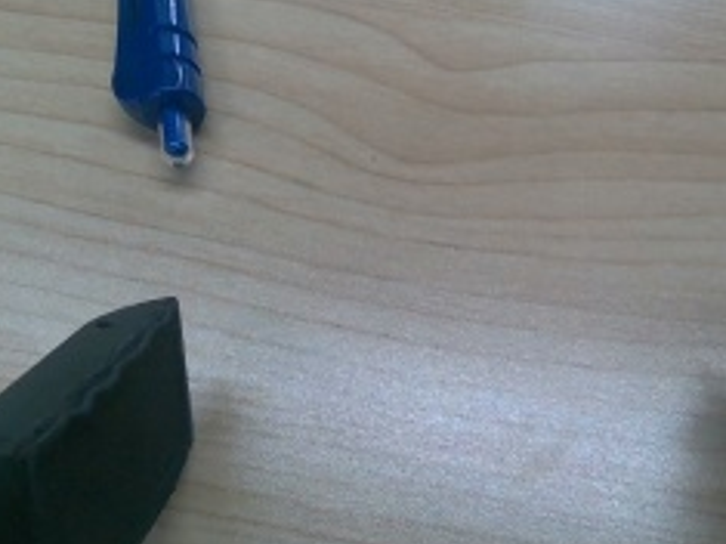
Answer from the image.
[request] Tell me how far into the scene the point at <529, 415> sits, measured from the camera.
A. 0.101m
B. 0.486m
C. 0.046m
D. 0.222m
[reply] A.
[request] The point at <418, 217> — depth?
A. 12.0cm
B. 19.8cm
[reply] A.
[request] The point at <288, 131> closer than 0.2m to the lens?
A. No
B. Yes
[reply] B.
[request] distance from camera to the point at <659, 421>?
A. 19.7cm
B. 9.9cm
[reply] B.
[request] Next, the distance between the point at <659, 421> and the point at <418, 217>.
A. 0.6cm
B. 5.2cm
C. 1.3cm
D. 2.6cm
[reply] B.
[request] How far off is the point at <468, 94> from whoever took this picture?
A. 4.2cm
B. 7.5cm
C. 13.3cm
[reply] C.
